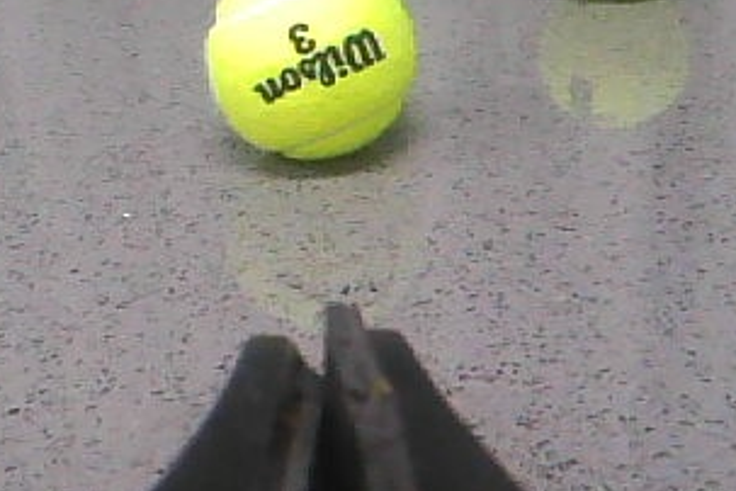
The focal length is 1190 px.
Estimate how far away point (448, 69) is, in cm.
45.6
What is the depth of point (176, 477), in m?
0.090
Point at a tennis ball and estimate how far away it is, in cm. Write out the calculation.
Position in the image: (312, 54)
Edges: (214, 22), (410, 87)
Apparent span = sqrt((410 - 214)^2 + (87 - 22)^2) = 206 px
Physical span ≈ 6.4 cm
Depth = focal length * physical span / apparent span = 1190 * 6.4 / 206 = 37.0 cm
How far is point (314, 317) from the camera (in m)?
0.298
